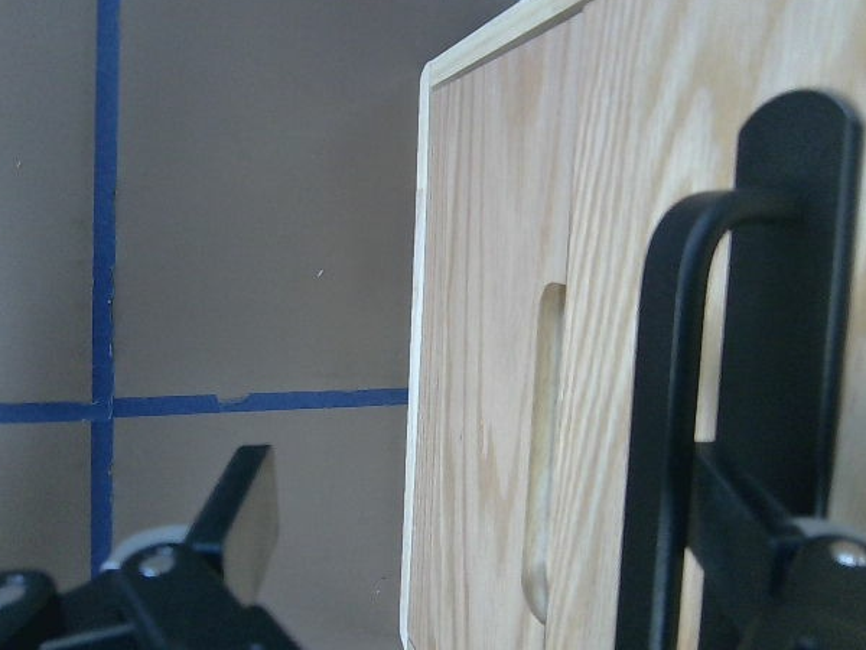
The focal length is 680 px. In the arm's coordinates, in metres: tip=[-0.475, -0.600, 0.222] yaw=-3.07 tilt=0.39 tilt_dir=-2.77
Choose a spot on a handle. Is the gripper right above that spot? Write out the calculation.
Handle: pixel (668, 435)
Going straight down, the gripper lands at: (306, 338)
Offset right in the image ≈ 0.024 m
Offset up in the image ≈ 0.014 m (measured parallel to the ground, though from here the point appears below the landing spot)
Image right, in the arm's axes = (cos(yaw), sin(yaw)) = (cos(-3.07), sin(-3.07)) = (-0.997, -0.072)
Image up, in the arm's axes = (-sin(yaw), cos(yaw)) = (0.072, -0.997)
Move = offset right × image right + offset up × image up = 0.024 × (-0.997, -0.072) + 0.014 × (0.072, -0.997) = (-0.023, -0.016) m
Target = tip + move = (-0.475, -0.600) + (-0.023, -0.016) = (-0.498, -0.616) m
Distance to move = √((-0.023)² + (-0.016)²) = 0.028 m
Lined up (within 0.02 m)? 0.028 ≥ 0.02, so no
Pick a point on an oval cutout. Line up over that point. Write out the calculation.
Oval cutout: pixel (541, 447)
Going straight down, the gripper lands at: (306, 338)
Offset right in the image ≈ 0.056 m
Offset up in the image ≈ -0.023 m
Image right, in the arm's axes = (cos(yaw), sin(yaw)) = (cos(-3.07), sin(-3.07)) = (-0.997, -0.072)
Image up, in the arm's axes = (-sin(yaw), cos(yaw)) = (0.072, -0.997)
Move = offset right × image right + offset up × image up = 0.056 × (-0.997, -0.072) + (-0.023) × (0.072, -0.997) = (-0.057, 0.019) m
Target = tip + move = (-0.475, -0.600) + (-0.057, 0.019) = (-0.532, -0.581) m
Distance to move = √((-0.057)² + 0.019²) = 0.060 m
Lined up to begin with (within 0.02 m)? 0.060 ≥ 0.02, so no
